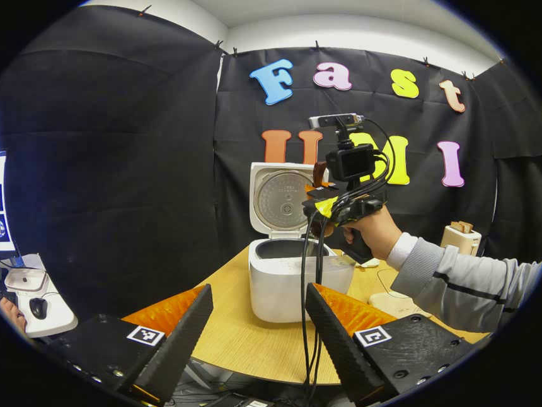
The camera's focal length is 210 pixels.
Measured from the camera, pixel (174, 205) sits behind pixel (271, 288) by 49.9 centimeters.
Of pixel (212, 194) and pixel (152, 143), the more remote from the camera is pixel (212, 194).
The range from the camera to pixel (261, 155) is 99.8 centimeters.
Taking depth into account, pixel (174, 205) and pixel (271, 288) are 67.8 centimeters apart.
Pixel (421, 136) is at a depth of 77.0 centimeters.
